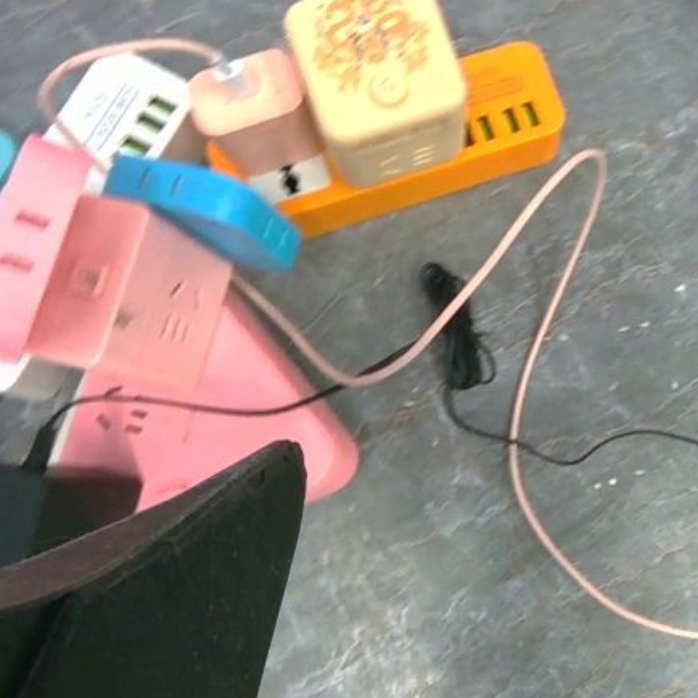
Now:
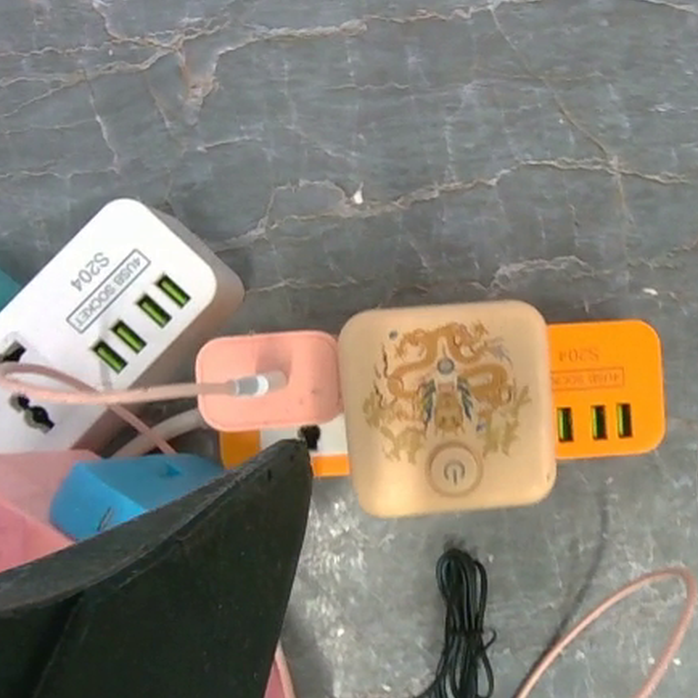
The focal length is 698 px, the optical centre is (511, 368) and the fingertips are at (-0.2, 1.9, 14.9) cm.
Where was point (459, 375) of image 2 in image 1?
[374, 24]
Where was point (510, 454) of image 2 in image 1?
[426, 69]
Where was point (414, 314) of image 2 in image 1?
out of view
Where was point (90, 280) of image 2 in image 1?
[97, 111]
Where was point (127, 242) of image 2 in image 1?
[118, 80]
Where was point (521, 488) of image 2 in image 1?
[440, 92]
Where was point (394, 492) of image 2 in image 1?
[349, 115]
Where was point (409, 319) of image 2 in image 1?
out of view
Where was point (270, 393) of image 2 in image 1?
[245, 93]
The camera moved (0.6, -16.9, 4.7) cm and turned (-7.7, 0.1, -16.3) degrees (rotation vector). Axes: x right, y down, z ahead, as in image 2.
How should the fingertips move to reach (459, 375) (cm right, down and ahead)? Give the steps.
Match in image 1: (374, 24)
Lens distortion: small
Without the rotation = (374, 24) rotated by (7.7, -0.1, 16.3) degrees = (486, -129)
Parallax in y = -129 - 375 = -504 px
Pixels from centre = -129 - 368 = -497 px
Depth = (focal length · move down - pixels from centre · move ahead) / parallax = (698 · (-16.9) - (-497) · 4.7) / (-504) = (-11796.2 - (-2335.9)) / (-504) = -9460.3 / (-504) = 18.8 cm
Right of the camera = (x - centre x) · depth / focal length = (459 - 511) · 18.8 / 698 = -1.4 cm
Down from the camera = (y - centre y) · depth / focal length = (375 - 368) · 18.8 / 698 = 0.2 cm
From the fingertips = (right, down, depth) - fingertips = (-1.4, 0.2, 18.8) - (-0.2, 1.9, 14.9) = (-1.2, -1.7, 3.9) cm
Between the fingers? no
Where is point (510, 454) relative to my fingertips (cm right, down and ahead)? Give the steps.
Match in image 1: (426, 69)
Lens distortion: small
Without the rotation = (426, 69) rotated by (7.7, -0.1, 16.3) degrees = (526, -62)
Parallax in y = -62 - 454 = -516 px
Pixels from centre = -62 - 368 = -430 px
Depth = (focal length · move down - pixels from centre · move ahead) / parallax = (698 · (-16.9) - (-430) · 4.7) / (-516) = (-11796.2 - (-2021)) / (-516) = -9775.2 / (-516) = 18.9 cm
Right of the camera = (x - centre x) · depth / focal length = (510 - 511) · 18.9 / 698 = 0.0 cm
Down from the camera = (y - centre y) · depth / focal length = (454 - 368) · 18.9 / 698 = 2.3 cm
From the fingertips = (right, down, depth) - fingertips = (0.0, 2.3, 18.9) - (-0.2, 1.9, 14.9) = (0.2, 0.4, 4.0) cm
Between the fingers? no
